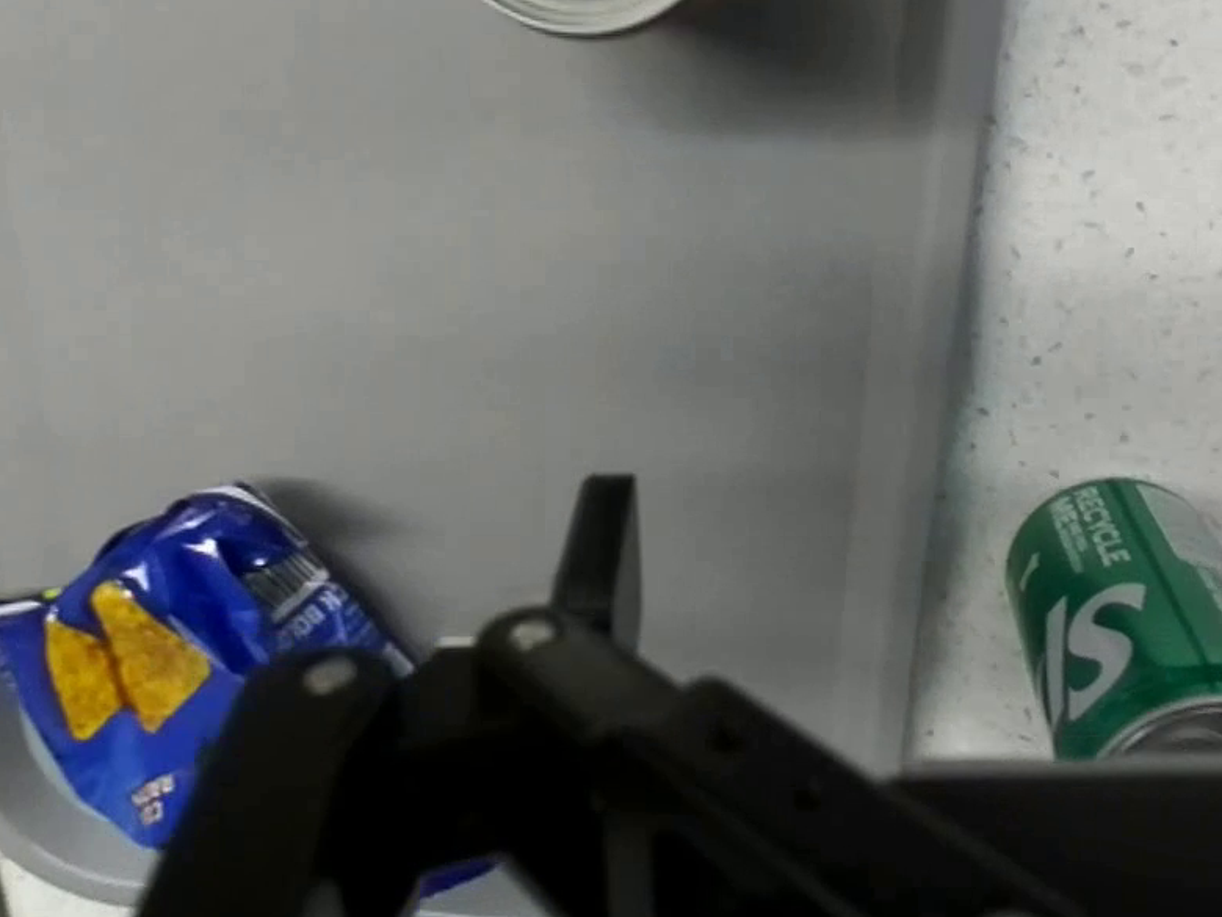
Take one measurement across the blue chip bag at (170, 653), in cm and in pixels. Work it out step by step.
Physical size ~ 9.8 cm
Opposite edges: (43, 746), (314, 550)
Size in pixels = sqrt((314 - 43)**2 + (746 - 550)**2) = 334 px
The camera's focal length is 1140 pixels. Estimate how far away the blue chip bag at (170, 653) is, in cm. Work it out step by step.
Distance from the camera = focal length * physical size / size in pixels = 1140 * 9.8 / 334 = 33.4 cm
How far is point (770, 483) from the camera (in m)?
0.323
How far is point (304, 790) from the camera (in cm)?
9.0
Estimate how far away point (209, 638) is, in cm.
30.2
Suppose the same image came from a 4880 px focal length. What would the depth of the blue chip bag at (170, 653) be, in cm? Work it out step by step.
Distance from the camera = focal length * physical size / size in pixels = 4880 * 9.8 / 334 = 143.2 cm
